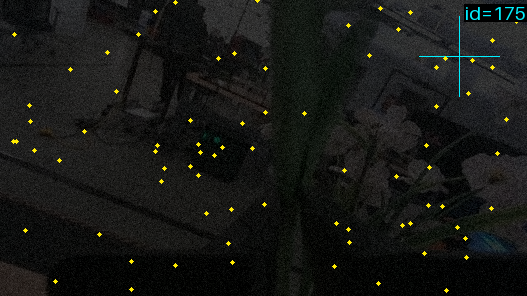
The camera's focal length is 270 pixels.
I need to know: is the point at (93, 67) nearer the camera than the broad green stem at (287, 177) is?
Nope.

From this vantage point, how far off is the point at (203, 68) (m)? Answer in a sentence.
I'd estimate 2.98 meters.

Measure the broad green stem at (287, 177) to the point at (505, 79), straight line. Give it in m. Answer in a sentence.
The distance is about 4.66 meters.

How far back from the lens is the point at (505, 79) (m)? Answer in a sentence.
It's roughly 3.44 meters from the lens.

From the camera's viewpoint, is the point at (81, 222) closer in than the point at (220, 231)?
Yep.

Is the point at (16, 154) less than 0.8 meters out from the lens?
Nope.

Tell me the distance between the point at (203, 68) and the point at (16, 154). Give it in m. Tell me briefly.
~1.81 meters

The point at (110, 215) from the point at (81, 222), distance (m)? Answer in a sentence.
I'd say 0.17 meters.

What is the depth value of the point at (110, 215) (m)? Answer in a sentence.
The camera is 1.73 meters from the point at (110, 215).

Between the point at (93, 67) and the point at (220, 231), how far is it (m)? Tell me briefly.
Close to 3.56 meters.

